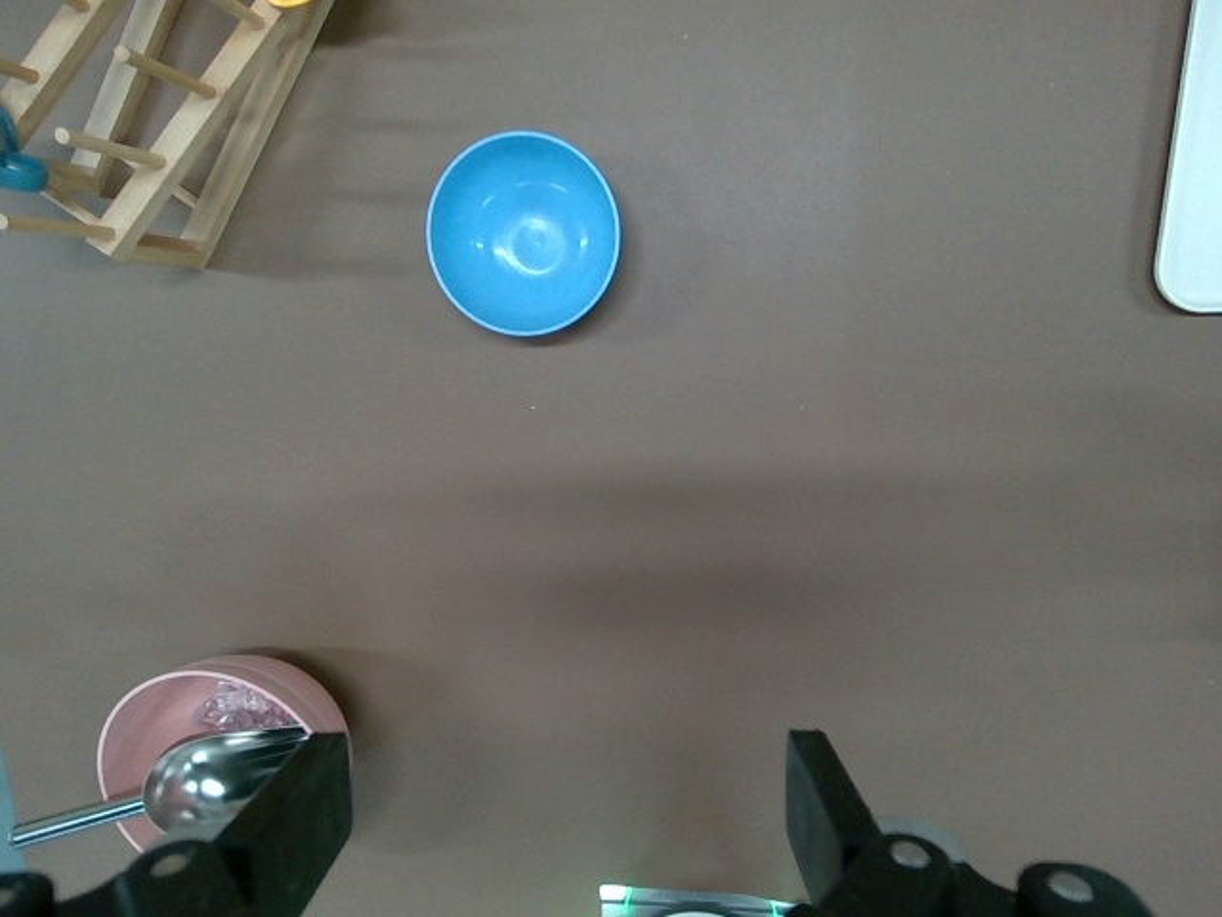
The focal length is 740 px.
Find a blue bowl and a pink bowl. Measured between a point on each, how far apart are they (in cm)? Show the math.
Blue bowl: pixel (524, 218), depth ≈ 53.4 cm
Pink bowl: pixel (149, 721), depth ≈ 60.8 cm
Gap in the image plane ≈ 50.4 cm
Depth gap = 60.8 − 53.4 = 7.4 cm
Straight-line distance = √(gap in the image plane² + depth gap²) = √(50.4² + 7.4²) = 50.9 cm
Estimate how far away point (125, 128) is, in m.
0.563
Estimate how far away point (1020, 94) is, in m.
0.499
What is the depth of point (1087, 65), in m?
0.492
